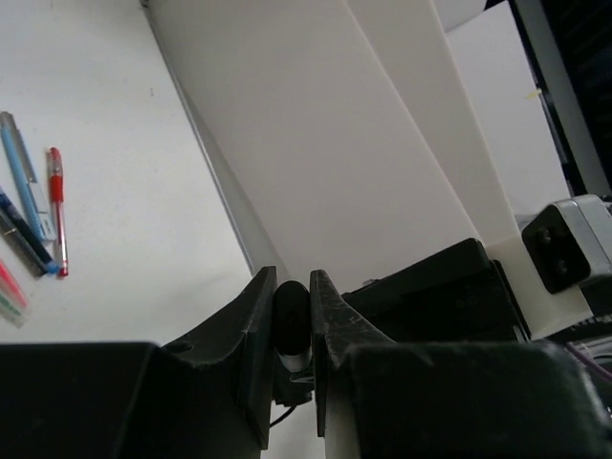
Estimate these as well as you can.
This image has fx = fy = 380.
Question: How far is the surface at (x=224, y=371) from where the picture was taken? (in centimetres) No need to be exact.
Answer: Maybe 6 centimetres.

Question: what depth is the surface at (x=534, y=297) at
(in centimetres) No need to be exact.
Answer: Roughly 21 centimetres from the viewpoint.

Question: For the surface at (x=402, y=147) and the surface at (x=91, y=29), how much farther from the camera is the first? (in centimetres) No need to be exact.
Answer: Approximately 24 centimetres.

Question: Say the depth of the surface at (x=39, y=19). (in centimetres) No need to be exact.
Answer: Roughly 47 centimetres from the viewpoint.

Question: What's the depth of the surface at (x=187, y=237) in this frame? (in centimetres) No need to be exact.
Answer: The camera is 61 centimetres from the surface at (x=187, y=237).

